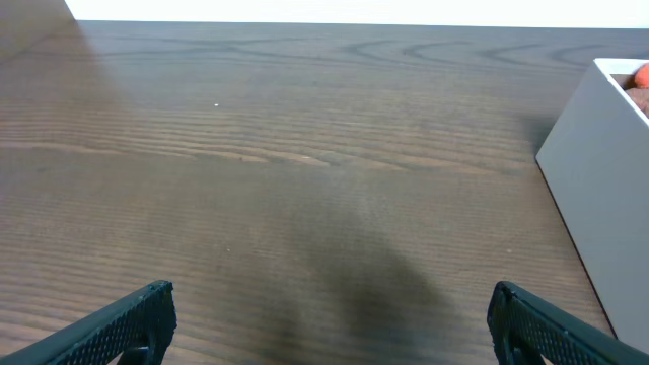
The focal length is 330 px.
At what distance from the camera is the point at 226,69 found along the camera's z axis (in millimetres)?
457

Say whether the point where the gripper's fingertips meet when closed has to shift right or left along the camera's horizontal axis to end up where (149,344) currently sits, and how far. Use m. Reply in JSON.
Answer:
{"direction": "left", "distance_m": 0.045}

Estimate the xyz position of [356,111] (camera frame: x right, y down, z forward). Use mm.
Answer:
(33, -83, 380)

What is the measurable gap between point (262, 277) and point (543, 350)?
196 millimetres

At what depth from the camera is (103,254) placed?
10.11 inches

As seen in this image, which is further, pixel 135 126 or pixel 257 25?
pixel 257 25

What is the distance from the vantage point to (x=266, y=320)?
0.219m

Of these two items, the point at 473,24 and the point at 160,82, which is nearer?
the point at 160,82

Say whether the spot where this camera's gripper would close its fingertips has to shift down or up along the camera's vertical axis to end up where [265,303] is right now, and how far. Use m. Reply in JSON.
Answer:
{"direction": "down", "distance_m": 0.050}

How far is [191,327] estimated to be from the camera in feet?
0.711

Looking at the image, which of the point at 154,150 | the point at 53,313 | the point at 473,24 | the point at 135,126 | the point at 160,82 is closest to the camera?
the point at 53,313

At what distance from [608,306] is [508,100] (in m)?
0.251

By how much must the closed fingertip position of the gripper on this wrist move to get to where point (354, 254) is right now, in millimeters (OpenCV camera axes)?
(21, 21, 156)

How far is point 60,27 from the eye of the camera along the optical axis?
1.891 ft

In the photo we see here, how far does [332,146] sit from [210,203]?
0.131m

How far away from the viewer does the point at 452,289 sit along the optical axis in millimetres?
231

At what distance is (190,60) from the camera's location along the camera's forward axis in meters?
0.479

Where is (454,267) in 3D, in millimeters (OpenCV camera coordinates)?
(94, 62, 242)

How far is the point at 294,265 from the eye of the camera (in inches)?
9.72

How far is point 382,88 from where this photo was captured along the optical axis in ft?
1.349

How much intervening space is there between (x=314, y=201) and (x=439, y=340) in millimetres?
143

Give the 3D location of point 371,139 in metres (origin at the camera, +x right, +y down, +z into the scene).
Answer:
(0.046, -0.046, 0.345)

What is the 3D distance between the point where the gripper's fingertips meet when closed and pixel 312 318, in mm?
137

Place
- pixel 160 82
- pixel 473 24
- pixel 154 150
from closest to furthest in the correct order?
pixel 154 150
pixel 160 82
pixel 473 24

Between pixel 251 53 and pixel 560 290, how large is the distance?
46.2 cm

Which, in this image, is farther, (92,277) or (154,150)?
(154,150)

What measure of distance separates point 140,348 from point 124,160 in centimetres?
30.3
